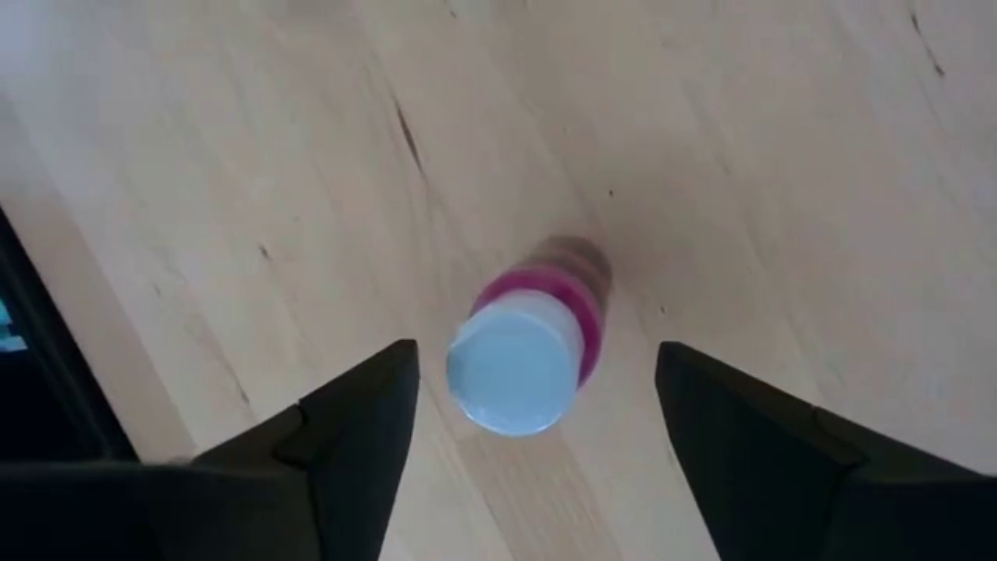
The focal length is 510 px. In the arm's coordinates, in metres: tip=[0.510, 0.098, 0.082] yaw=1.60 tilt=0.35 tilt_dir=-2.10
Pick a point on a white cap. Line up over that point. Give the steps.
White cap: at (511, 366)
Where the gripper would land: (544, 363)
Gap right in the image: about -0.005 m
Gap up in the image: about 0.002 m
Image right, in the arm's axes = (cos(yaw), sin(yaw)) = (cos(1.60), sin(1.60)) = (-0.029, 1.000)
Image up, in the arm's axes = (-sin(yaw), cos(yaw)) = (-1.000, -0.029)
Move = gap right * image right + gap up * image up = -0.005 * (-0.029, 1.000) + 0.002 * (-1.000, -0.029) = (-0.002, -0.005) m
Target = tip + move = (0.510, 0.098) + (-0.002, -0.005) = (0.508, 0.093) m
Length of the move = sqrt((-0.002)^2 + (-0.005)^2) = 0.005 m
Lined up already (within 0.02 m)? 0.005 < 0.02, so yes
